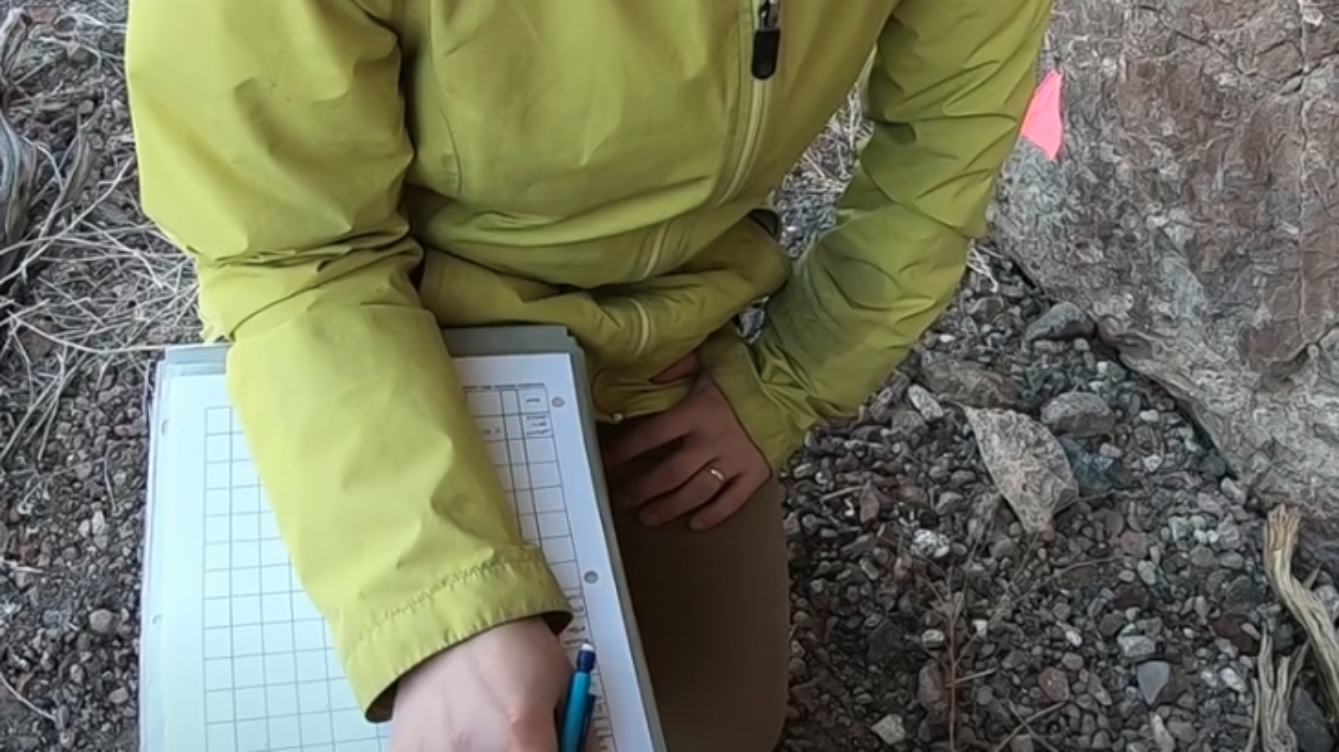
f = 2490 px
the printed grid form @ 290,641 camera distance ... 1.2m
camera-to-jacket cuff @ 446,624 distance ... 1.1m
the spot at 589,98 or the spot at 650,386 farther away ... The spot at 650,386
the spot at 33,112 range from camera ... 2.0m
